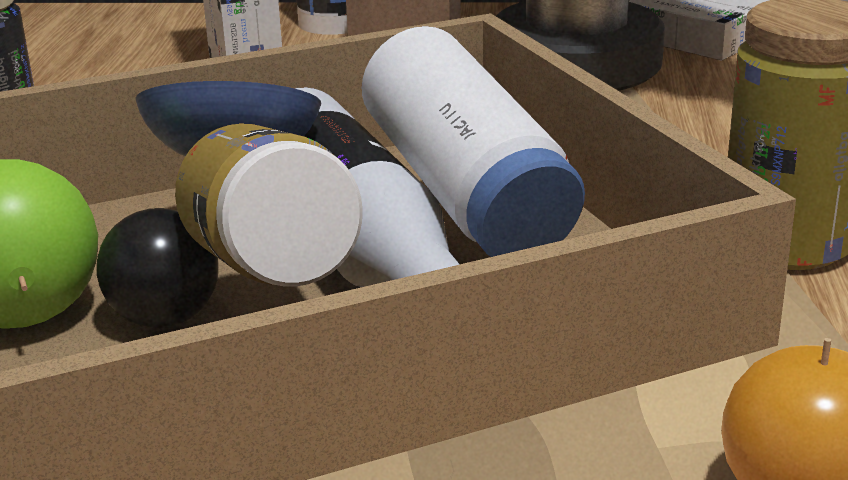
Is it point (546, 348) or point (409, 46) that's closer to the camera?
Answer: Point (546, 348).
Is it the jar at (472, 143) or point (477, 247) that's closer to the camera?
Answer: The jar at (472, 143).
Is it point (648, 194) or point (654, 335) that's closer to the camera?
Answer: Point (654, 335).
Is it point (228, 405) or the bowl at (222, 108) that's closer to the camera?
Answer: Point (228, 405).
